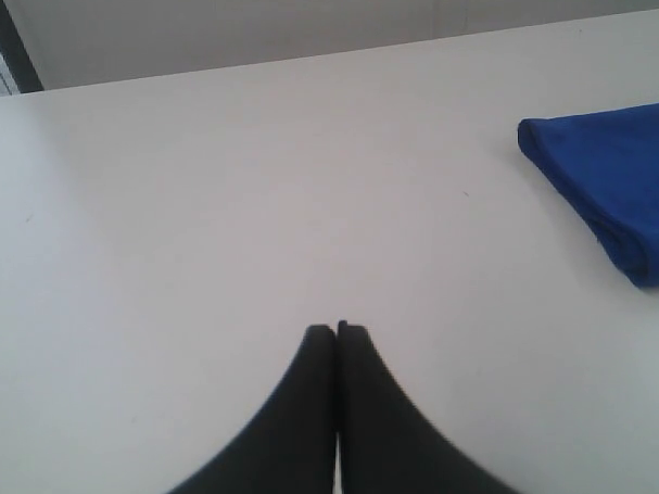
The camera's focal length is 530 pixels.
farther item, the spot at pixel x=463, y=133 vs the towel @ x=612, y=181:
spot at pixel x=463, y=133
